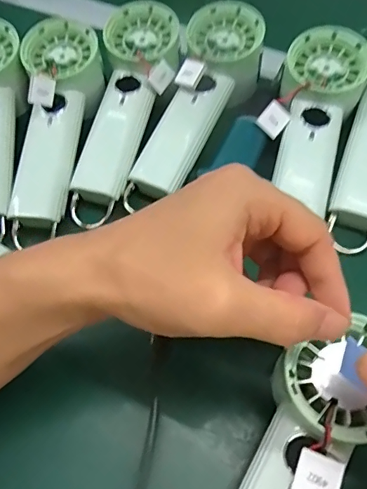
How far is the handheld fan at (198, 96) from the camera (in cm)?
37.8
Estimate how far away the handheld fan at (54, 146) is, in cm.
35.9
